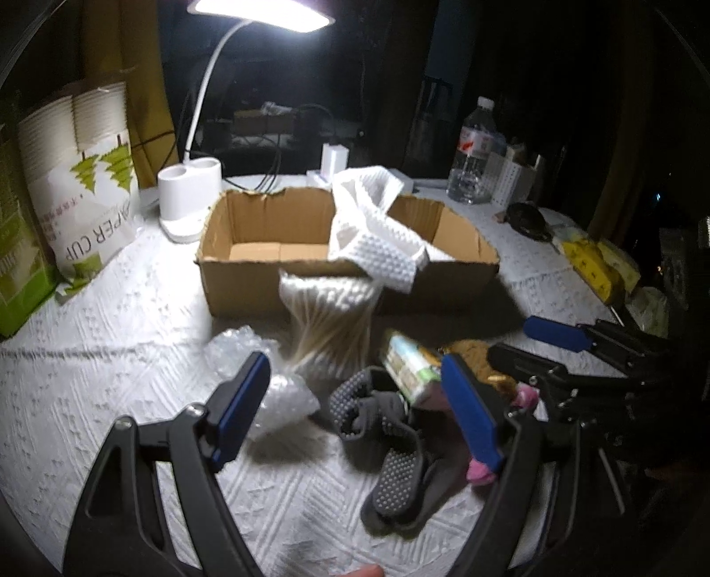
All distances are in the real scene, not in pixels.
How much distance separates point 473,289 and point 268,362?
205 mm

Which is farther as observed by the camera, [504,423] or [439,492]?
[439,492]

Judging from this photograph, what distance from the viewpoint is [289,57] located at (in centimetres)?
31.9

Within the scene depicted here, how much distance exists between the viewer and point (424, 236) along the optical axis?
33.9 cm

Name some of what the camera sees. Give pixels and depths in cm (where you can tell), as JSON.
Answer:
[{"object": "paper cup pack", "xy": [84, 186]}, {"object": "white textured cloth", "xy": [110, 355]}, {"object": "tissue pack", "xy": [412, 368], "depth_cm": 15.8}, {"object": "cardboard box", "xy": [248, 284], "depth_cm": 18.4}, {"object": "water bottle", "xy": [475, 151]}, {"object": "yellow pack", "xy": [594, 262]}]

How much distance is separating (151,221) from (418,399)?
1.282 feet

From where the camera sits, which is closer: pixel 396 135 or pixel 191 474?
pixel 191 474

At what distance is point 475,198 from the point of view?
0.546 metres

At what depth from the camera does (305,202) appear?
28.1 cm

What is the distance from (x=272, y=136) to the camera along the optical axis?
0.397m

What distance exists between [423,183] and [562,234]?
13.15 inches

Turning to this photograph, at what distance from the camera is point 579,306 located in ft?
1.030

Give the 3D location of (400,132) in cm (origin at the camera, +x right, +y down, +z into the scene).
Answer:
(10.2, -33.2, 51.6)

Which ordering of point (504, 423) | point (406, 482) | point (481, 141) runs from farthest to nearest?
point (481, 141), point (406, 482), point (504, 423)

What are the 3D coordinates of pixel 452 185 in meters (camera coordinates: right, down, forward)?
(0.203, -0.206, 0.500)

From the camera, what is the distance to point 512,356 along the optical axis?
141mm

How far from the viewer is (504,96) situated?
0.523m

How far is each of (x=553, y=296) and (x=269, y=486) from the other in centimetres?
41.1
